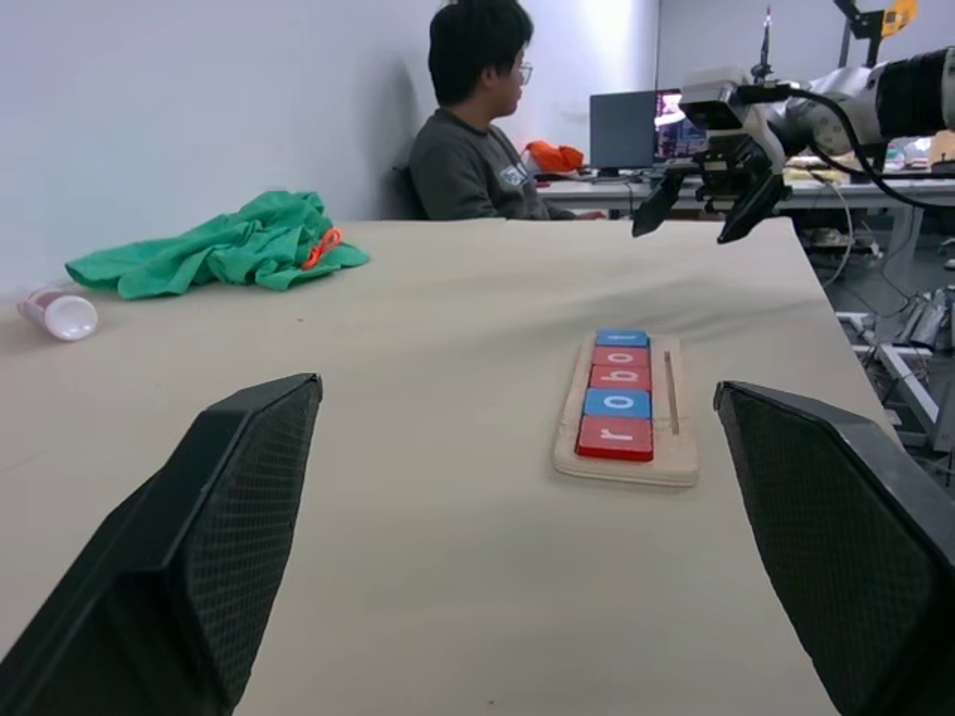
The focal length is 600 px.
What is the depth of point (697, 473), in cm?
22.0
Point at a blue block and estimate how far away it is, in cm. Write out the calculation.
Position in the image: (608, 403)
Edge pixels: (585, 401), (650, 405)
Apparent span = sqrt((650 - 585)^2 + (405 - 401)^2) = 65 px
Physical span: about 2.8 cm
Distance from the camera = focal length * physical span / apparent span = 600 * 2.8 / 65 = 25.8 cm
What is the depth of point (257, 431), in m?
0.07
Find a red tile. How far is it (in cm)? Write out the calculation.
Position in the image: (608, 439)
Edge pixels: (579, 435), (653, 441)
Apparent span = sqrt((653 - 579)^2 + (441 - 435)^2) = 74 px
Physical span: about 2.9 cm
Distance from the camera = focal length * physical span / apparent span = 600 * 2.9 / 74 = 23.5 cm
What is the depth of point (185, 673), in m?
0.06
